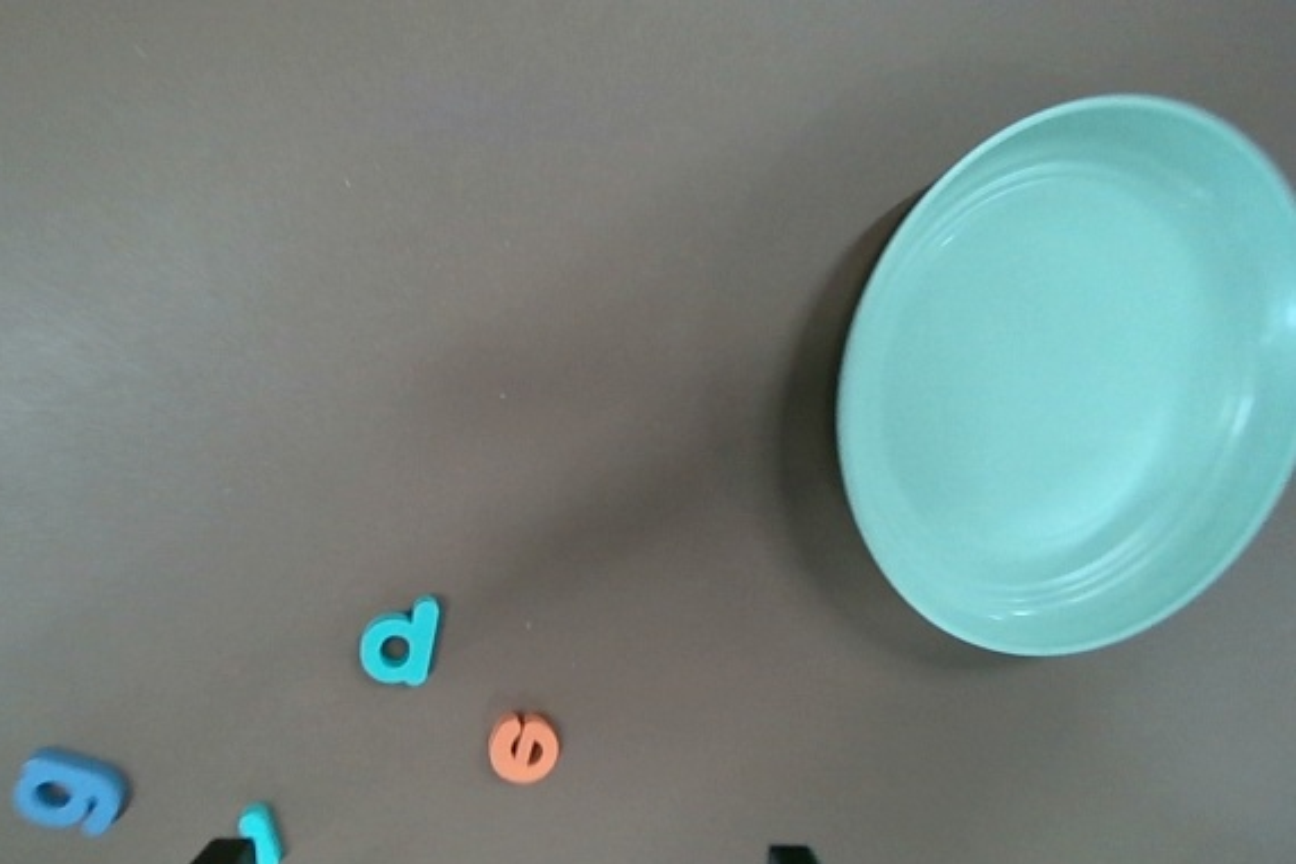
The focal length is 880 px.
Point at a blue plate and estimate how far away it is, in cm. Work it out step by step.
Position in the image: (1066, 383)
Edge pixels: (1066, 105), (1066, 652)
Apparent size = 652 - 105 = 547 px
Physical size ≈ 19.6 cm
Depth = focal length * physical size / apparent size = 880 * 19.6 / 547 = 31.5 cm
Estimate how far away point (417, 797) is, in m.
0.330
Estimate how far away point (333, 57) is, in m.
0.265
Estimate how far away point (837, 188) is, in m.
0.304
